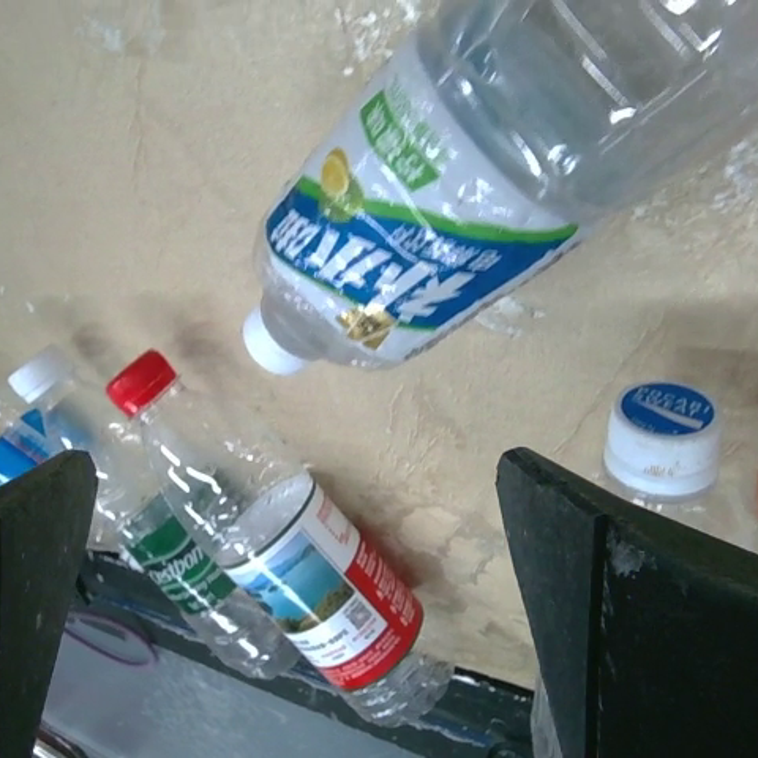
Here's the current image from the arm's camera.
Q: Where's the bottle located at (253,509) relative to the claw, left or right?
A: left
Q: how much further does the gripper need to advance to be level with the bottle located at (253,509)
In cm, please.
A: 7.3 centimeters
